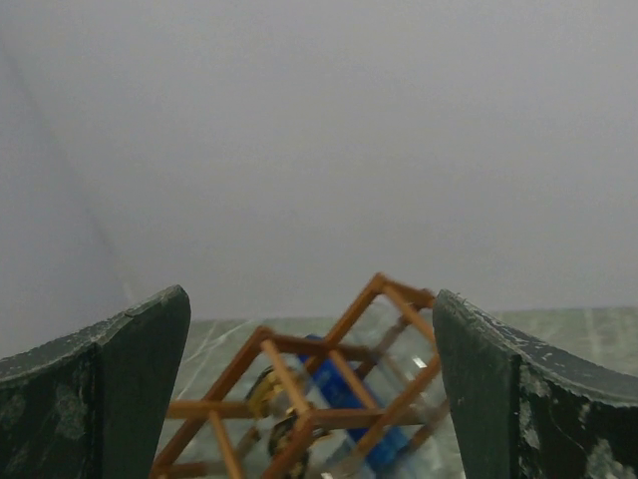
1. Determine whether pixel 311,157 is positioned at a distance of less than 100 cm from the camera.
yes
